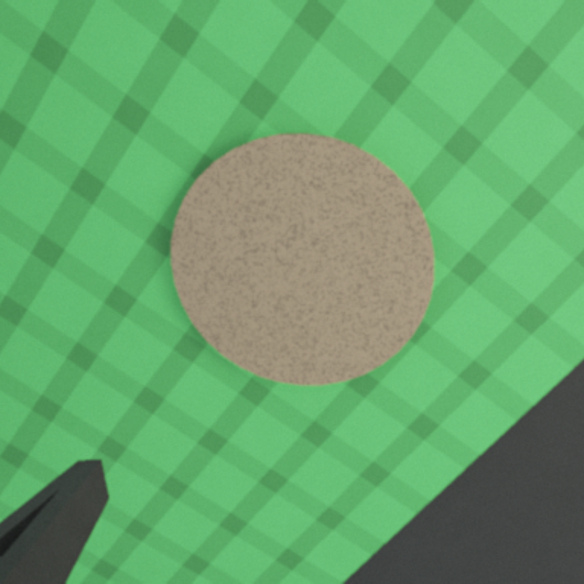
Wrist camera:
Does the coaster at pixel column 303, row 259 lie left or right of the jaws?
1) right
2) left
2)
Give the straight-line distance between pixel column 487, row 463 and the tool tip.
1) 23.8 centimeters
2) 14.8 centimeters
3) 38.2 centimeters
2)
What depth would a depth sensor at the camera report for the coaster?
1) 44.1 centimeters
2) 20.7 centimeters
2)
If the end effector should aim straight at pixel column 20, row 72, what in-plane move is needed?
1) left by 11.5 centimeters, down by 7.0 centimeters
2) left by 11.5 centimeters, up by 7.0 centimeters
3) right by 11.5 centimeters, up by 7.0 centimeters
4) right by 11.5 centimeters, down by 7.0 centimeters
2)
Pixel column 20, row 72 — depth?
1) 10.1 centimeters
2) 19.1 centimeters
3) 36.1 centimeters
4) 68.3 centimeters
2)
